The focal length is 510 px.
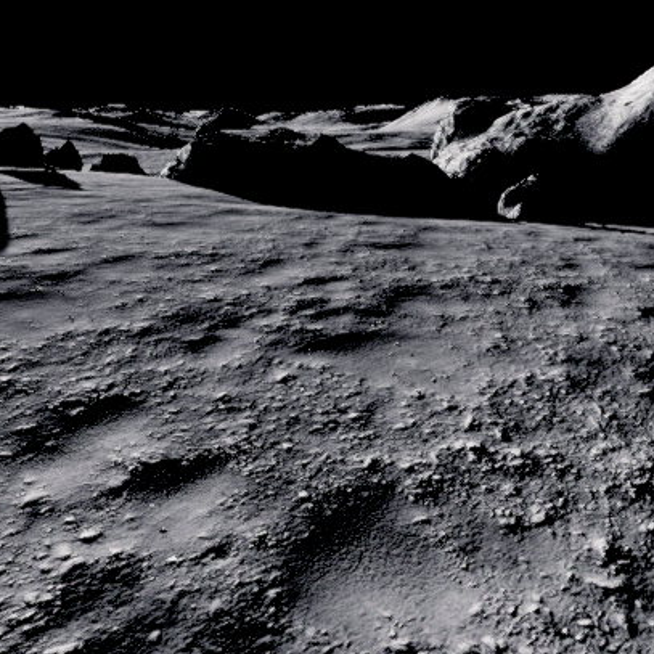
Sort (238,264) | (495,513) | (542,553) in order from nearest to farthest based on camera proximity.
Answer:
(542,553) < (495,513) < (238,264)

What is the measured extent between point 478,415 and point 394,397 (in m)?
0.67

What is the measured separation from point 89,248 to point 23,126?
41.0 feet

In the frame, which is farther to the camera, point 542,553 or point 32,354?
point 32,354

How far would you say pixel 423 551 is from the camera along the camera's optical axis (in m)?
2.65

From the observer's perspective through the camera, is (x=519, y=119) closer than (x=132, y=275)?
No

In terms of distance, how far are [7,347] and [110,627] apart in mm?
3525

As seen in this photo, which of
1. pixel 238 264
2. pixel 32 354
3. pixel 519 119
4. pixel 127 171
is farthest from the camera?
pixel 127 171

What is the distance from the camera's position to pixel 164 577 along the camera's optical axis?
97.7 inches

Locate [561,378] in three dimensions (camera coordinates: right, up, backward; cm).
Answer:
(208, -47, -450)

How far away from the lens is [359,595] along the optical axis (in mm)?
2395

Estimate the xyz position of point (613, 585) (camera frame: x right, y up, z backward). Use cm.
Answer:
(144, -130, -246)

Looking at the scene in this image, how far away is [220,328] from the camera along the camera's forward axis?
212 inches

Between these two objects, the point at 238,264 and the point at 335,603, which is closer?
the point at 335,603

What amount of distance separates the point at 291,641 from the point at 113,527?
1235 millimetres

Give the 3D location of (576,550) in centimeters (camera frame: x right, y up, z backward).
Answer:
(135, -121, -267)

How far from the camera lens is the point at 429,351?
16.3ft

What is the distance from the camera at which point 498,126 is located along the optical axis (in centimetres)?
2273

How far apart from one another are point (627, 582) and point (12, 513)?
132 inches

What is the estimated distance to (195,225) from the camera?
31.8ft

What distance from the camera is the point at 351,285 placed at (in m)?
6.78

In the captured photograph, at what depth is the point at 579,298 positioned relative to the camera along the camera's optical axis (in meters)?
6.48

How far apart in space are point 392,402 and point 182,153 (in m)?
15.6
